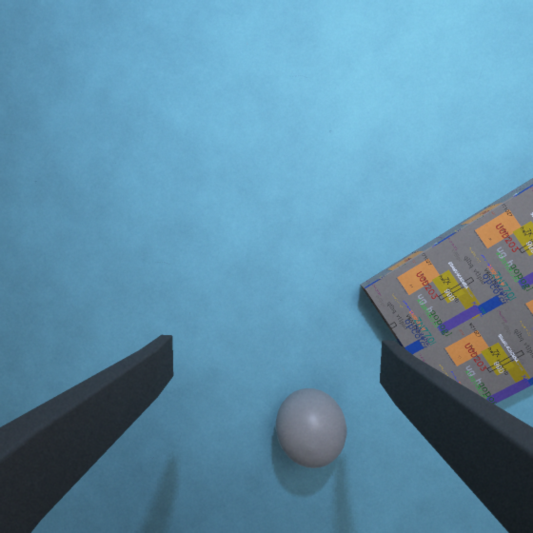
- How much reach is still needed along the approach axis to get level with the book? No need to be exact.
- About 8 cm.
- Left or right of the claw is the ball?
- Right, I think.
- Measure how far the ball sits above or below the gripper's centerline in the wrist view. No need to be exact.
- Around 8 cm down, I think.
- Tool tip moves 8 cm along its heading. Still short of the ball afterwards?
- no
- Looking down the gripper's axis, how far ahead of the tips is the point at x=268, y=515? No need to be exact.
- 11 cm in the pointing direction.
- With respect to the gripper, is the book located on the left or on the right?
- Looks like right.
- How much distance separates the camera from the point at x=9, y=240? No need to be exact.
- The point at x=9, y=240 sits about 31 cm away.
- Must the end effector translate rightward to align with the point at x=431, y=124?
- yes
